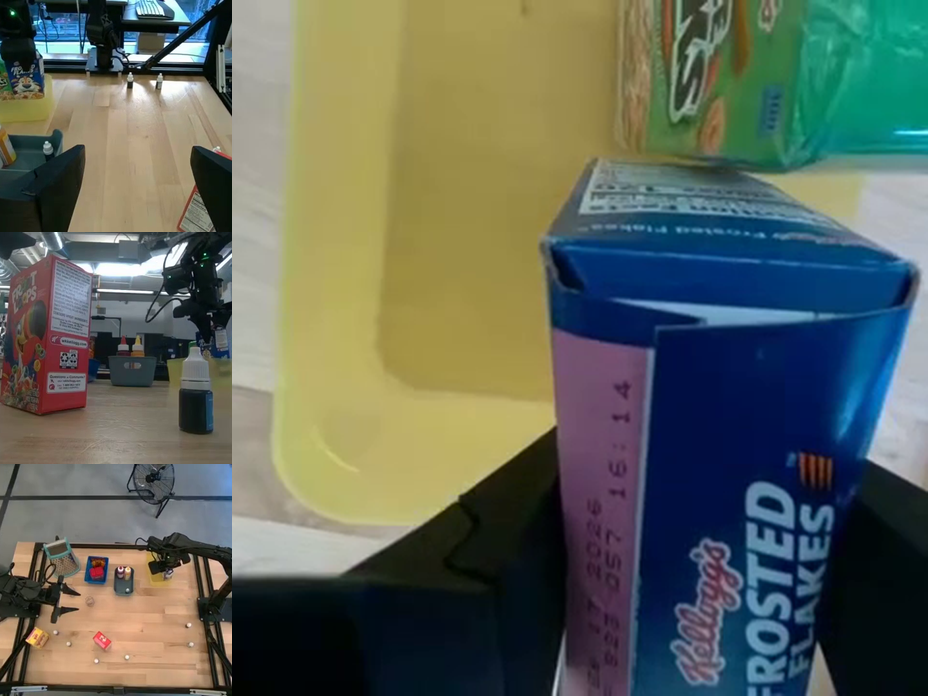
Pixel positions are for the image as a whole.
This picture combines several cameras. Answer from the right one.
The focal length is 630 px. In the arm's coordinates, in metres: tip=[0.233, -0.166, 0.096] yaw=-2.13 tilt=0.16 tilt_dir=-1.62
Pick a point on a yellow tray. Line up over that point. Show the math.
Yellow tray: pixel (430, 291)
Going straight down, the gripper lands at: (689, 451)
Offset right in the image ≈ -0.060 m
Offset up in the image ≈ 0.007 m
Image right, in the arm's axes = (cos(yaw), sin(yaw)) = (cos(-2.13), sin(-2.13)) = (-0.531, -0.848)
Image up, in the arm's axes = (-sin(yaw), cos(yaw)) = (0.848, -0.531)
Move = offset right * image right + offset up * image up = -0.060 * (-0.531, -0.848) + 0.007 * (0.848, -0.531) = (0.038, 0.047) m
Target = tip + move = (0.233, -0.166) + (0.038, 0.047) = (0.271, -0.119) m
Distance to move = sqrt(0.038^2 + 0.047^2) = 0.060 m
Lined up to begin with (within 0.02 m)? 0.060 >= 0.02, so no
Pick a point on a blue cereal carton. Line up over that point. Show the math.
Blue cereal carton: pixel (727, 464)
Going straight down, the gripper lands at: (689, 451)
Offset right in the image ≈ -0.006 m, after correcting for the viewing angle (in raw pixels, the point is right of the landing spot)
Offset up in the image ≈ 0.017 m, after correcting for the viewing angle (in raw pixels, the point is below the landing spot)
Image right, in the arm's axes = (cos(yaw), sin(yaw)) = (cos(-2.13), sin(-2.13)) = (-0.531, -0.848)
Image up, in the arm's axes = (-sin(yaw), cos(yaw)) = (0.848, -0.531)
Move = offset right * image right + offset up * image up = -0.006 * (-0.531, -0.848) + 0.017 * (0.848, -0.531) = (0.018, -0.004) m
Target = tip + move = (0.233, -0.166) + (0.018, -0.004) = (0.251, -0.170) m
Distance to move = sqrt(0.018^2 + (-0.004)^2) = 0.018 m
Lined up to begin with (within 0.02 m)? 0.018 < 0.02, so yes
